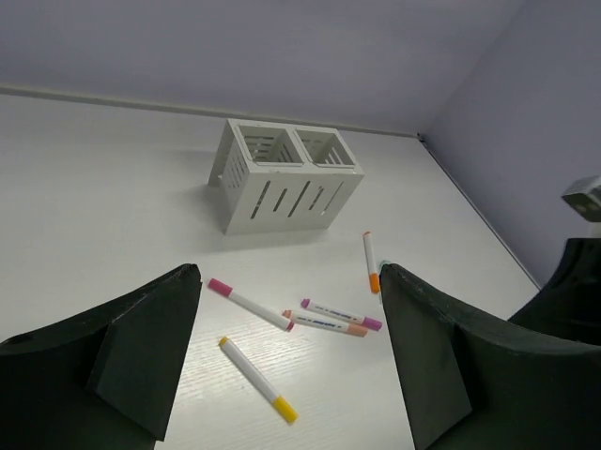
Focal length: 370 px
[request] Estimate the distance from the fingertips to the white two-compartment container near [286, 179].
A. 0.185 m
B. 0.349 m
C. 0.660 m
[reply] B
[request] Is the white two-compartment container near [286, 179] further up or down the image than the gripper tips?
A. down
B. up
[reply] B
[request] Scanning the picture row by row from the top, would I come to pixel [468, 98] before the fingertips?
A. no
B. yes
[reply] B
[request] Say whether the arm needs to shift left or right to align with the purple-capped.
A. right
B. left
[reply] A
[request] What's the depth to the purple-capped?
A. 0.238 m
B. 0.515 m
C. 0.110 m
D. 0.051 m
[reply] B
